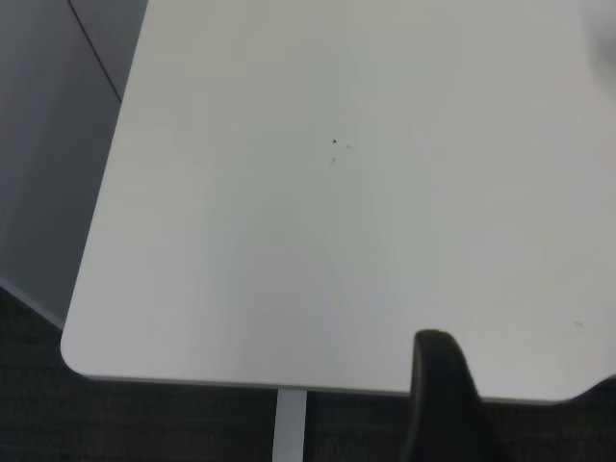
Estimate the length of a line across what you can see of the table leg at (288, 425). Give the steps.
Physical size ≈ 6.5 cm
Edges: (275, 425), (304, 426)
Size in the image = √((304 - 275)² + (426 - 425)²) = 29 px
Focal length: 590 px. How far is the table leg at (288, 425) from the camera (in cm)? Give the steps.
Depth = focal length × physical size / size in the image = 590 × 6.5 / 29 = 132.2 cm
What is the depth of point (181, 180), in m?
0.561
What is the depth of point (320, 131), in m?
0.575
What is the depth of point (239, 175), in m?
0.559
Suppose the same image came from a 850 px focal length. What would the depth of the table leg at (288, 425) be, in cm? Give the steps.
Depth = focal length × physical size / size in the image = 850 × 6.5 / 29 = 190.5 cm
